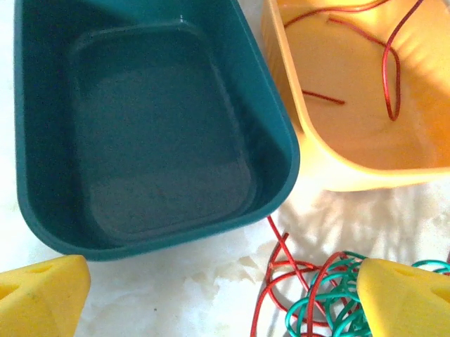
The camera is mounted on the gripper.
**Question:** how much do we shift the wrist sideways to center the fingers on the teal bin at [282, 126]
**Answer:** Right by 39 mm

**Question:** Quick check: fingertips to the teal bin, along the approach axis, how far?
**Answer:** Approximately 107 mm

